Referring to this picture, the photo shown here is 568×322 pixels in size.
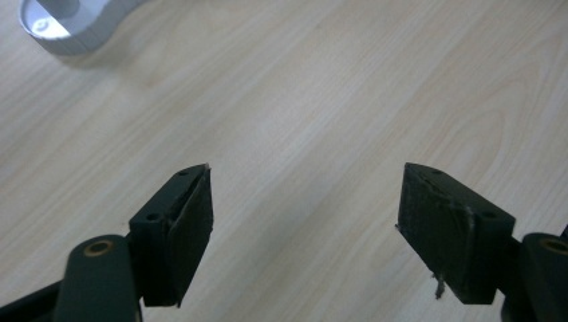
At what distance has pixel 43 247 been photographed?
0.524ft

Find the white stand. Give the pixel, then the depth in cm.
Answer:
(66, 31), 18.7 cm

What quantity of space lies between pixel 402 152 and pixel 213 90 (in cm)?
12.3

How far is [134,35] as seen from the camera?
20.2cm

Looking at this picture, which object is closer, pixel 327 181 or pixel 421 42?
pixel 327 181

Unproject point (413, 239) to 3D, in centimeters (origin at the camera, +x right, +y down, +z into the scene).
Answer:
(4.0, 2.4, 9.0)

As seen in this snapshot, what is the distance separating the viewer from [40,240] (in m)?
0.161

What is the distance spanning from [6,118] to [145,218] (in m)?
0.192

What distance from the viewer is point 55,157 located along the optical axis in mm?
176

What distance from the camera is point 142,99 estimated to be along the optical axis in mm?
186

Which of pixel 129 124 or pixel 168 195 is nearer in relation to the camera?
pixel 168 195

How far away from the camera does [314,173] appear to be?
0.553ft

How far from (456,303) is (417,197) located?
97 millimetres

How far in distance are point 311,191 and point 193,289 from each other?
0.082 m

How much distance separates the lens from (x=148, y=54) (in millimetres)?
197

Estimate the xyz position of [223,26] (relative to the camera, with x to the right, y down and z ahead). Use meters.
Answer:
(-0.043, -0.094, 0.202)

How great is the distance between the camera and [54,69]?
195mm

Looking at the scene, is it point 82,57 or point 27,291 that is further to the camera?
point 82,57
